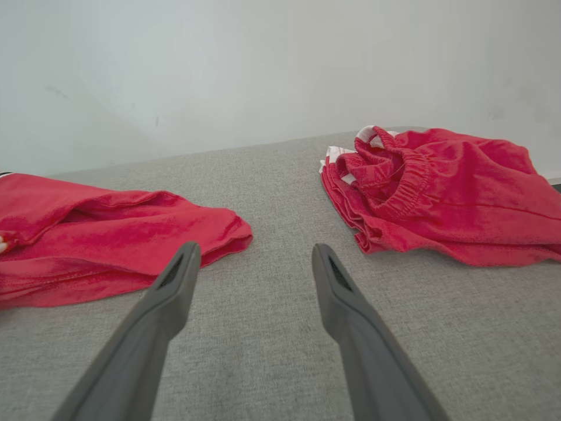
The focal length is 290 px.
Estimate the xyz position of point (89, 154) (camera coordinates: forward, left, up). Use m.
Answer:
(0.548, 0.386, 0.112)

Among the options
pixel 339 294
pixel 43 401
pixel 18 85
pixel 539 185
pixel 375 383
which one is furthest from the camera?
pixel 18 85

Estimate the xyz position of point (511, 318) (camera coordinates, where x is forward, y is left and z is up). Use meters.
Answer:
(0.169, -0.131, -0.062)

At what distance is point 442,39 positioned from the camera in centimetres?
53.9

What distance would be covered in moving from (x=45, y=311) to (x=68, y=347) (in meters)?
0.04

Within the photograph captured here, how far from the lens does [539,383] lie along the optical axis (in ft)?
0.47

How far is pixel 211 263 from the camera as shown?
201mm

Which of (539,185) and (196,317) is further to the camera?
(539,185)

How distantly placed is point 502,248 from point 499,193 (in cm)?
3.6

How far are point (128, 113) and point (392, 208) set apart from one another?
1.685ft

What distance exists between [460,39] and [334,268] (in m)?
0.64

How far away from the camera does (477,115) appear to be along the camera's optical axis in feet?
2.11

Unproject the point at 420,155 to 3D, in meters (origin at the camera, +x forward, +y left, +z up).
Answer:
(0.214, -0.101, 0.039)

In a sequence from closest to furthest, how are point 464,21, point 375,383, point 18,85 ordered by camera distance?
point 375,383, point 18,85, point 464,21

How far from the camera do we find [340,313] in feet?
0.27

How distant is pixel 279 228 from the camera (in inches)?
9.03

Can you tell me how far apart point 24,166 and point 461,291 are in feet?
2.42

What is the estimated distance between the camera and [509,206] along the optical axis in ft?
0.64

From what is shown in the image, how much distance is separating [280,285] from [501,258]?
144 millimetres

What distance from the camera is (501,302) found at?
0.18 meters

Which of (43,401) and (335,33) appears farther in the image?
(335,33)

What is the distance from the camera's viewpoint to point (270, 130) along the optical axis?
58.3 cm
